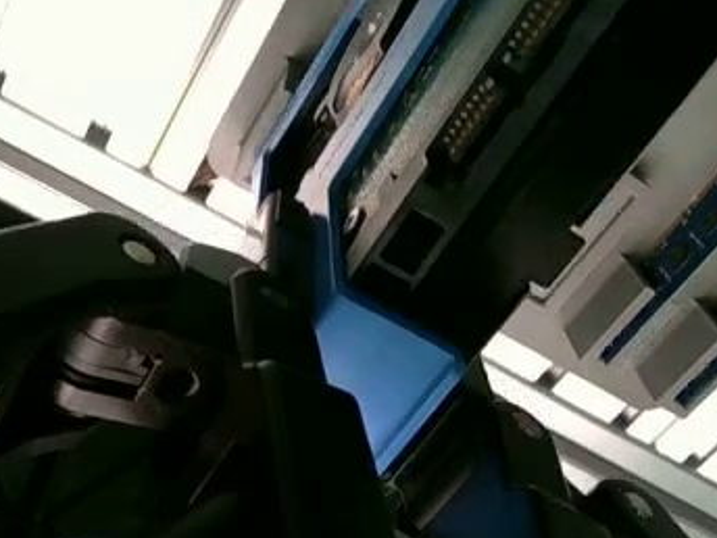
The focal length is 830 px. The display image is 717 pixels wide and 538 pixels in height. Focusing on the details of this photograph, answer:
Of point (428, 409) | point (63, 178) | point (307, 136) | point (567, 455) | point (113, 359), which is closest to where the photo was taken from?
point (113, 359)

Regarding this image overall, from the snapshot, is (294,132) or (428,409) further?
(294,132)

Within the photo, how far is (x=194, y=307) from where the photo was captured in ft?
0.379

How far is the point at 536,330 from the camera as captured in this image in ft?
1.050

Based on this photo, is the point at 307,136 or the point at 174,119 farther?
the point at 174,119

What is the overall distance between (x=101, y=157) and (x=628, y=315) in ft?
0.636

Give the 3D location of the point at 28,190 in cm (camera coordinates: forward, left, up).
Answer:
(29.6, 12.1, 2.9)

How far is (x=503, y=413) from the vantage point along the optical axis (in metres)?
0.127

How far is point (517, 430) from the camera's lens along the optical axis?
0.409ft

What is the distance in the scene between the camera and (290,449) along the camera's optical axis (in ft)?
0.274

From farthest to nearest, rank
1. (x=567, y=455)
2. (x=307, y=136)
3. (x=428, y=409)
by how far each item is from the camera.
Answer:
1. (x=567, y=455)
2. (x=307, y=136)
3. (x=428, y=409)

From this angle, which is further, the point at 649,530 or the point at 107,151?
the point at 107,151

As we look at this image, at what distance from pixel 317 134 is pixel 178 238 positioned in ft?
0.390

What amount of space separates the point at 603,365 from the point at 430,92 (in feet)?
0.720

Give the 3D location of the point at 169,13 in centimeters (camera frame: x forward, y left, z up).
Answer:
(27.3, 6.2, 8.4)

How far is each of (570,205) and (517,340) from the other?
21.2 centimetres

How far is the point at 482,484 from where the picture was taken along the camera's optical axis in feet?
0.380

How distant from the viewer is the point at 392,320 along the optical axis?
123mm

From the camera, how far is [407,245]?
0.122 m

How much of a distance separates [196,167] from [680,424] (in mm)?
226

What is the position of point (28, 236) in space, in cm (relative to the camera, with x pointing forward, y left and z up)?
(9.9, 4.1, 0.4)

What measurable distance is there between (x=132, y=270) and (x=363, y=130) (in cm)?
6.5

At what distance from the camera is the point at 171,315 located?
11.3 cm
